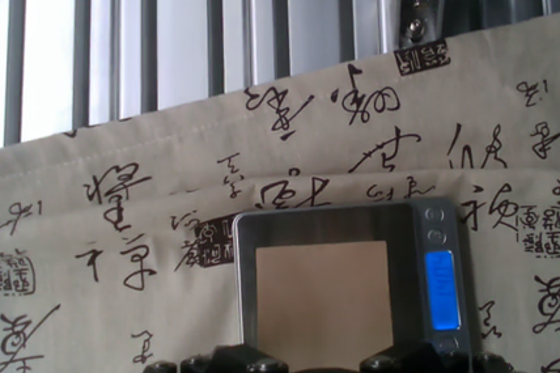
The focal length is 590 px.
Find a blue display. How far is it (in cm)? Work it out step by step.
Position in the image: (437, 259)
Edge pixels: (437, 251), (446, 329)
Size in the image = sqrt((446 - 437)**2 + (329 - 251)**2) = 79 px
Physical size ~ 4.2 cm
Depth = focal length * physical size / size in the image = 590 * 4.2 / 79 = 31.4 cm
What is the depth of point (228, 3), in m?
0.36
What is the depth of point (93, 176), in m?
0.34
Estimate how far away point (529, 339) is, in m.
0.33
